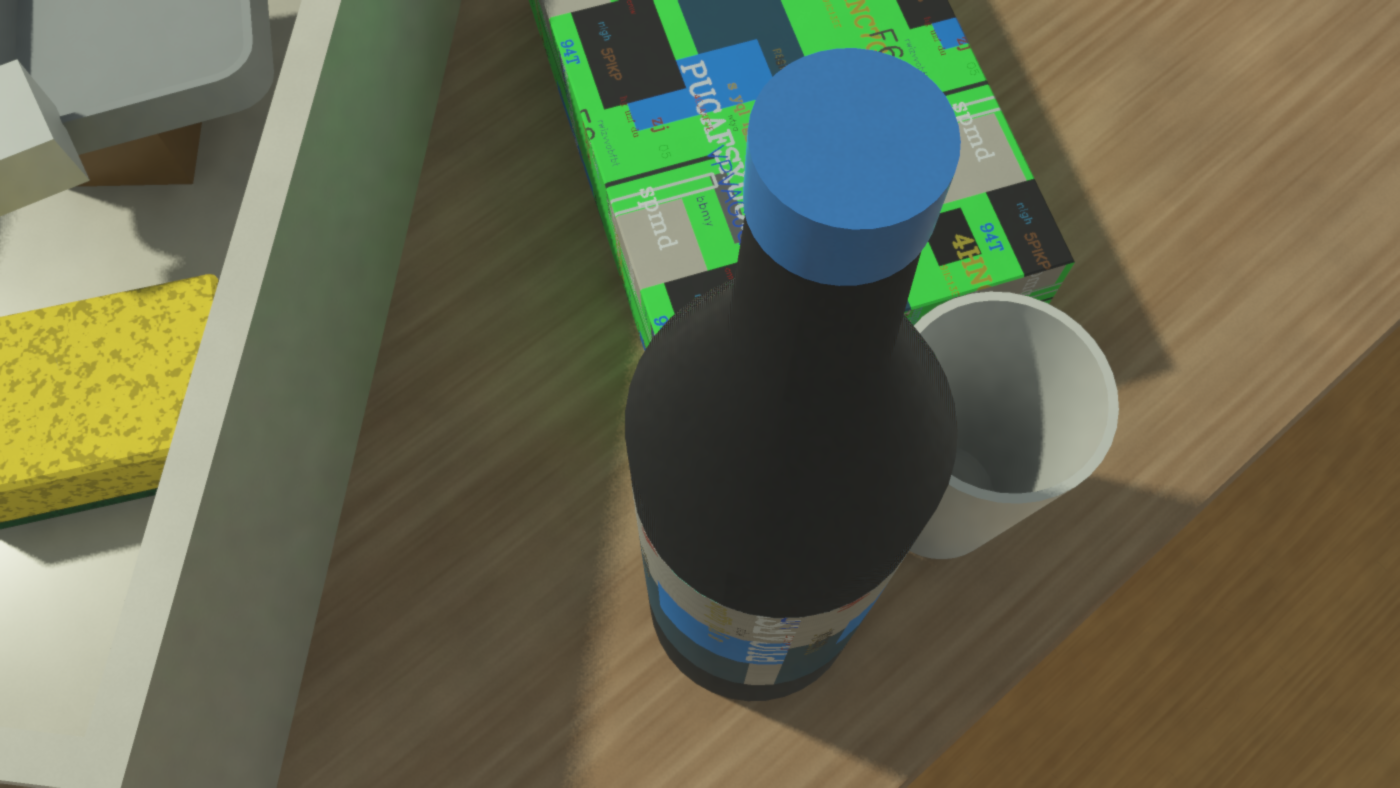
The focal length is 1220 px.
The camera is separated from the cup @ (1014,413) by 42.8 centimetres.
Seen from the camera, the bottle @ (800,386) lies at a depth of 21.9 centimetres.
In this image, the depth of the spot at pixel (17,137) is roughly 41.0 centimetres.
